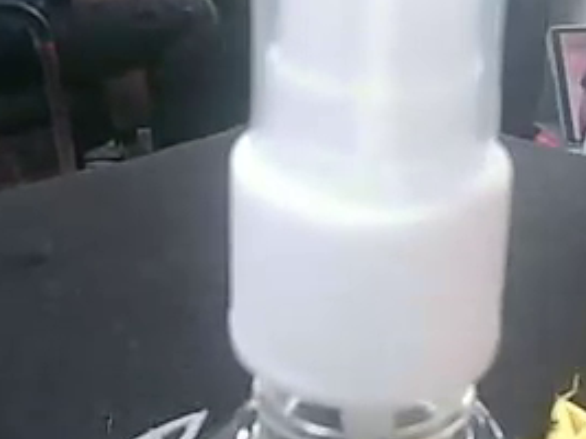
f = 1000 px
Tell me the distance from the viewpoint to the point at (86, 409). 27.3 cm
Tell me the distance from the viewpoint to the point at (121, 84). 216.8 cm
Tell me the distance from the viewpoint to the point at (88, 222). 39.0 cm
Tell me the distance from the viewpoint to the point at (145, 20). 205.1 cm
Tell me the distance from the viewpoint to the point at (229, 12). 230.9 cm
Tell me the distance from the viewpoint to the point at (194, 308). 32.6 cm
